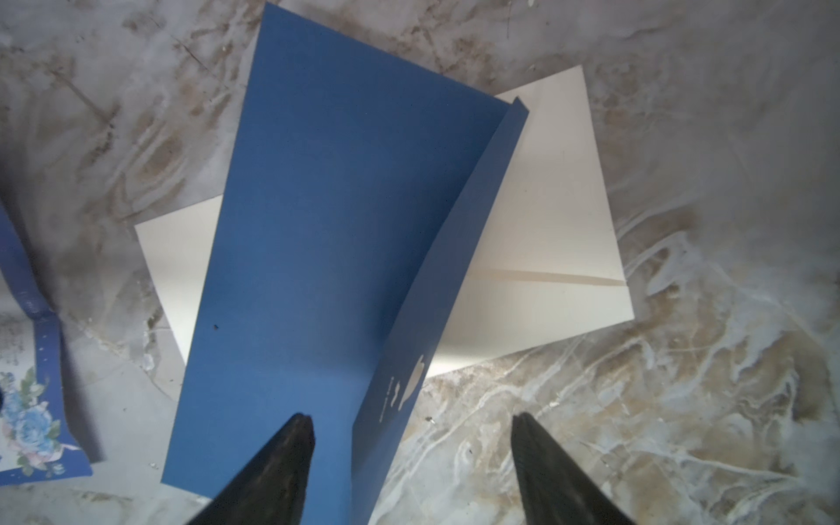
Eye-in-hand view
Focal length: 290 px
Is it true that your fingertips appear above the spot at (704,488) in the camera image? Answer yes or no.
Yes.
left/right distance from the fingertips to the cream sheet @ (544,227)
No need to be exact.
Roughly 2 in right.
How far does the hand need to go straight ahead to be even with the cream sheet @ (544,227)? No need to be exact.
Looks like 3 in.
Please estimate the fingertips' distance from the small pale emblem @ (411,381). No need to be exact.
1 in away.
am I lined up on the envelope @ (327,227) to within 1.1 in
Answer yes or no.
No.
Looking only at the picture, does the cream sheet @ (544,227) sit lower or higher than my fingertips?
In the picture, the cream sheet @ (544,227) appears higher than the fingertips.
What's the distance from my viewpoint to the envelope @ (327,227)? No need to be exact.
5 in.
